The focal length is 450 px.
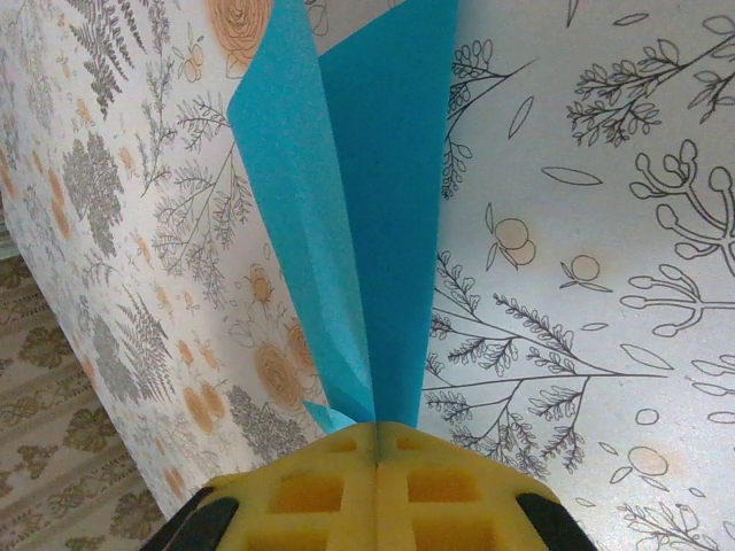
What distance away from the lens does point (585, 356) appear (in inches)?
4.68

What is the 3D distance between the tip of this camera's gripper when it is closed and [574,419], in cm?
6.7

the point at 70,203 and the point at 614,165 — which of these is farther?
the point at 70,203

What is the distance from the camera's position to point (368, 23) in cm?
12.7

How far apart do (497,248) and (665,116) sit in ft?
0.163

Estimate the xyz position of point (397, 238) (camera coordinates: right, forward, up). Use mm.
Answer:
(8, 139, 11)

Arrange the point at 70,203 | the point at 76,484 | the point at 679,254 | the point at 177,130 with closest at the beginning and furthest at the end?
the point at 679,254 < the point at 177,130 < the point at 70,203 < the point at 76,484

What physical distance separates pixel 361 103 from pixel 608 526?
0.145 meters

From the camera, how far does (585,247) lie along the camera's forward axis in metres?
0.109

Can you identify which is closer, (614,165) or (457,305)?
(614,165)

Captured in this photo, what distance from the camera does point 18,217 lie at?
55.4 cm

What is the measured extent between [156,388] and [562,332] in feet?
1.265

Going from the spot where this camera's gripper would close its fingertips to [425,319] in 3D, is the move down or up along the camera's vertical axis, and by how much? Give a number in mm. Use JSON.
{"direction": "up", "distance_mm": 21}

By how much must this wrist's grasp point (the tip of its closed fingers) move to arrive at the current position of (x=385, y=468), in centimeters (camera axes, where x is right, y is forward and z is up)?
(0.1, -2.3, 0.5)

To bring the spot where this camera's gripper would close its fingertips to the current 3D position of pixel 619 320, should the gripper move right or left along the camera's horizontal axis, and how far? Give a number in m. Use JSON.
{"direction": "right", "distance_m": 0.060}

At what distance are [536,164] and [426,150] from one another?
0.031m

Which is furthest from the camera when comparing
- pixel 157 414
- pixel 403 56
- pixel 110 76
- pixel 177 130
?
pixel 157 414

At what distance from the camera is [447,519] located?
58 mm

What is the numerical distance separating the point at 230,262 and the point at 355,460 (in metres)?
0.176

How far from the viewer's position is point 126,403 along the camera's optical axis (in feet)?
1.673

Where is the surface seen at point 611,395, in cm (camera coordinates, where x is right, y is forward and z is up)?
(6.4, 11.7, -3.2)

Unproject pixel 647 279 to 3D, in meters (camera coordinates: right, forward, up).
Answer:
(0.063, 0.102, -0.001)

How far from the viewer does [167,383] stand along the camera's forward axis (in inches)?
14.94

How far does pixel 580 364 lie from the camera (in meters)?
0.120

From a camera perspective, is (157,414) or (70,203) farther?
(157,414)

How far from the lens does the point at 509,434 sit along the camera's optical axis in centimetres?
14.6
